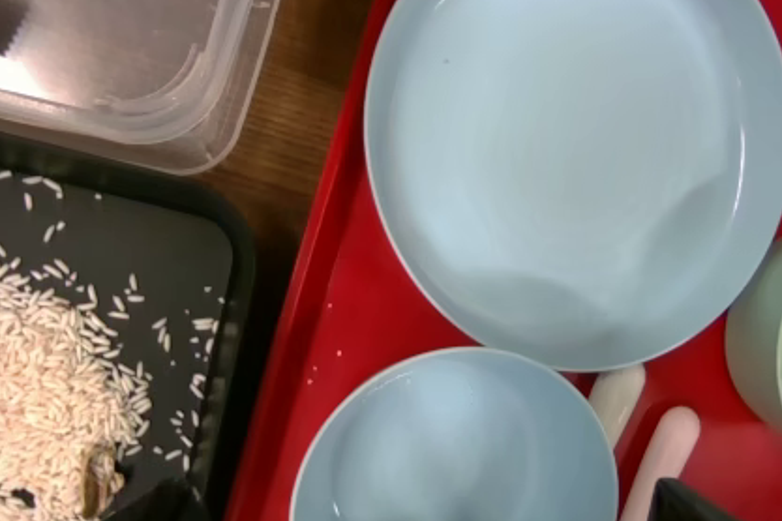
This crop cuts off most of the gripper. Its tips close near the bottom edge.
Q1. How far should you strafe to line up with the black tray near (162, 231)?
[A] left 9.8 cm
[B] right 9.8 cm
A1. A

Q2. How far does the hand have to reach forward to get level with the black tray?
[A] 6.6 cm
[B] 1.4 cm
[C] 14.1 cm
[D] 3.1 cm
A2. C

